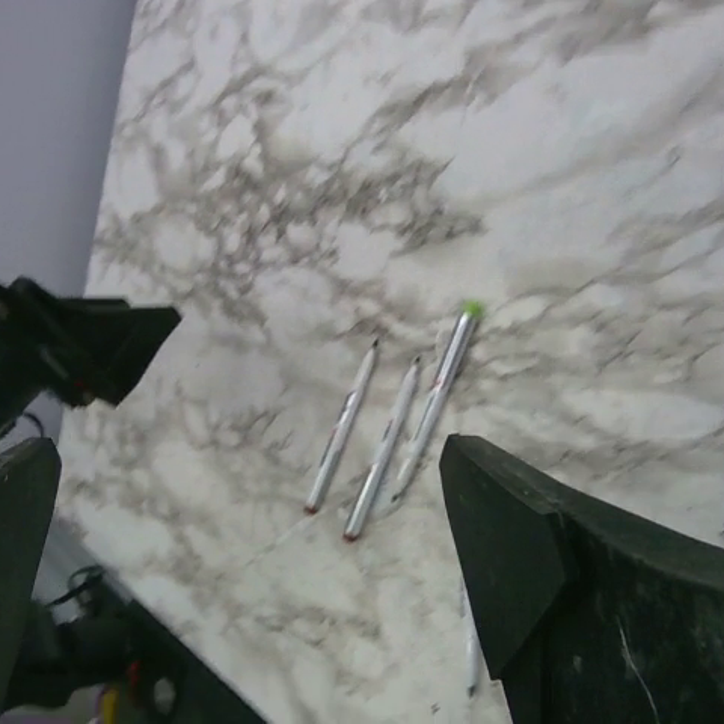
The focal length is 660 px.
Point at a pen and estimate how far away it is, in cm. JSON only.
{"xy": [385, 453], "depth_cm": 42.4}
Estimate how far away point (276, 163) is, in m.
0.547
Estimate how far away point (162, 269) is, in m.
0.674
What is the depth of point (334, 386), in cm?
47.4
